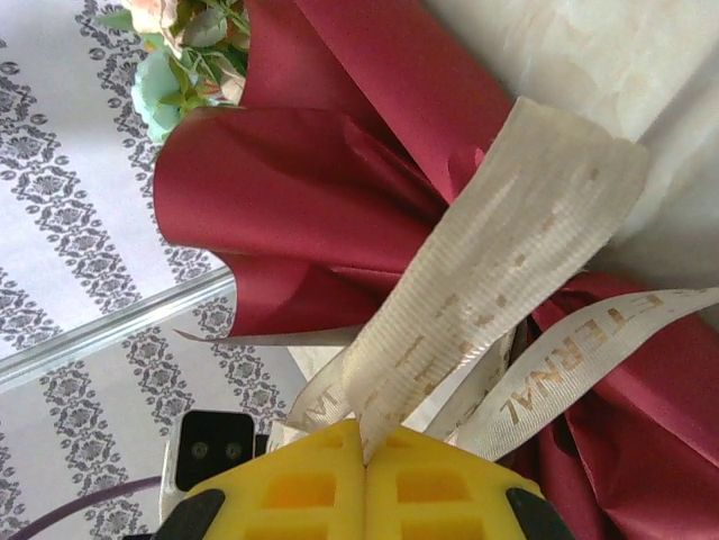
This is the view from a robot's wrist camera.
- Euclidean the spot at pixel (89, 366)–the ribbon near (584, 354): 85.5cm
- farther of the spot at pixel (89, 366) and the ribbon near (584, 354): the spot at pixel (89, 366)
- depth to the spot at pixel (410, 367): 7.4cm
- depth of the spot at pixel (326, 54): 20.0cm
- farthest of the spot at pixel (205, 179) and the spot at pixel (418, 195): the spot at pixel (418, 195)
